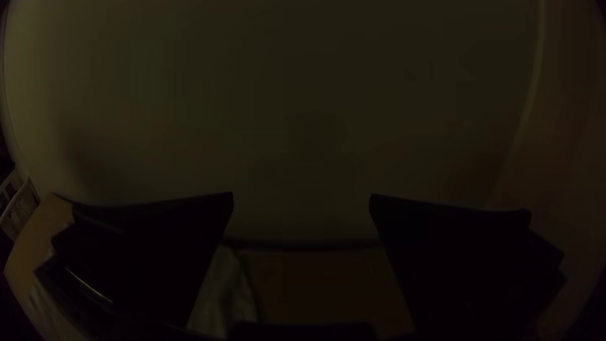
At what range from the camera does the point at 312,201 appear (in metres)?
0.362

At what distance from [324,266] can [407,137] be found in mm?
262

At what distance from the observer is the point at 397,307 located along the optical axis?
0.257 m

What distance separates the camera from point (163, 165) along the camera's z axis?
0.323m

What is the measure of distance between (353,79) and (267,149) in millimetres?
155

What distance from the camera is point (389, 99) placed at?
0.281 m

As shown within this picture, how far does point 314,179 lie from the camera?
340mm

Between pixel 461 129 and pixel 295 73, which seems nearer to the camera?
pixel 295 73

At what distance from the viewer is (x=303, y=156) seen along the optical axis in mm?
320

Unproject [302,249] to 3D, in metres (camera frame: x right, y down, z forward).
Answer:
(0.002, 0.216, 0.411)

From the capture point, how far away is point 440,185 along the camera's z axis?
0.368 meters

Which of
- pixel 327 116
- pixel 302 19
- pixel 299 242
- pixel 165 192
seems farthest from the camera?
pixel 299 242

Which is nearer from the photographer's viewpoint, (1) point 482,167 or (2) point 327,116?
(2) point 327,116

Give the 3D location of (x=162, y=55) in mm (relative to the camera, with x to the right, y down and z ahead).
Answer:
(-194, -123, 238)

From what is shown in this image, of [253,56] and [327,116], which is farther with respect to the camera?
[327,116]

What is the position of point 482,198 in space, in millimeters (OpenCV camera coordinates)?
(479, 144, 412)

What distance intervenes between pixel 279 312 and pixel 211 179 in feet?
0.805

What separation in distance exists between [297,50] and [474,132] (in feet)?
1.149

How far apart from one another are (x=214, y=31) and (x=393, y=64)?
235 mm

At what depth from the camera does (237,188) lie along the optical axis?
0.345m

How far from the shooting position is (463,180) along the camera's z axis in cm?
36.8

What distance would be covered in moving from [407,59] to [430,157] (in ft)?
0.591

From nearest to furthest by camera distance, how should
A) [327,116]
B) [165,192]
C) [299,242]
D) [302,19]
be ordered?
[302,19], [327,116], [165,192], [299,242]
